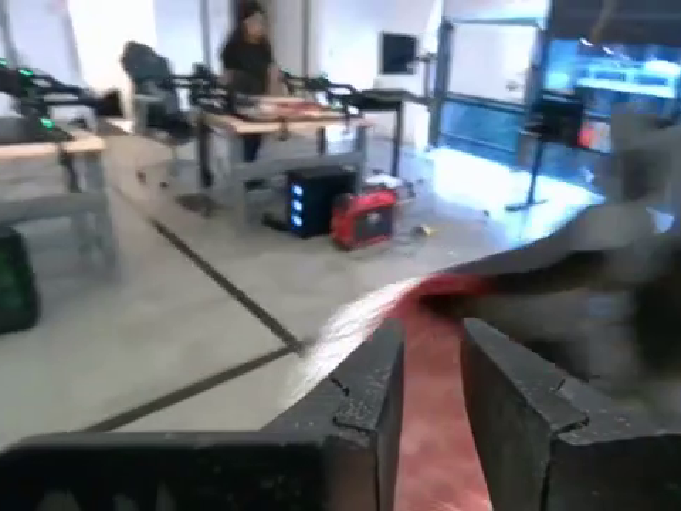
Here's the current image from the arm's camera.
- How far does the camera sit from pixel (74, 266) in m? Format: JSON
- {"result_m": 2.7}
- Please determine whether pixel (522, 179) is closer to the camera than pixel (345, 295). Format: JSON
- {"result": false}
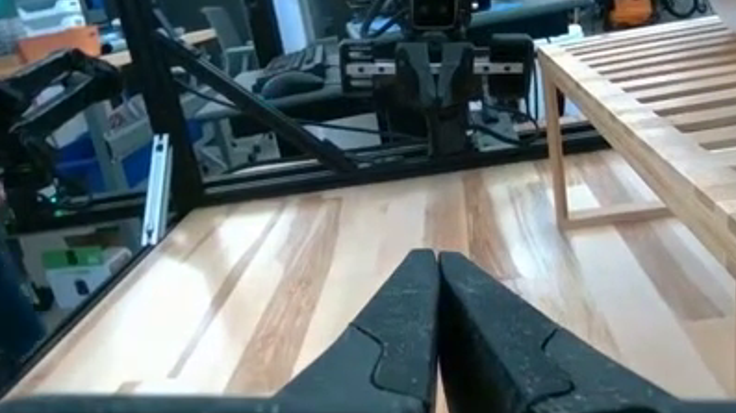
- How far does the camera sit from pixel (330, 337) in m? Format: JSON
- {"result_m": 0.5}
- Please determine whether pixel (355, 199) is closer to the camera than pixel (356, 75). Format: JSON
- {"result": false}
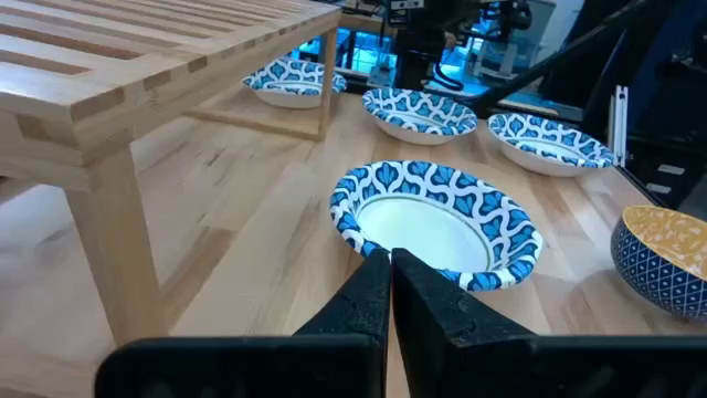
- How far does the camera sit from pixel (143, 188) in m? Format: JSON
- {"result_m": 0.4}
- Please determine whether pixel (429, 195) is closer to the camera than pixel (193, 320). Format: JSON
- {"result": false}
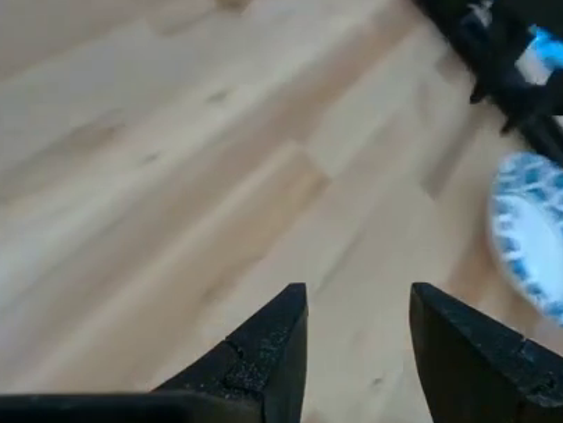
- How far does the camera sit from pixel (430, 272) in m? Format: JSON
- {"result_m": 0.4}
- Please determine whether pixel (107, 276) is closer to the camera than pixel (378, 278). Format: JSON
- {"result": true}
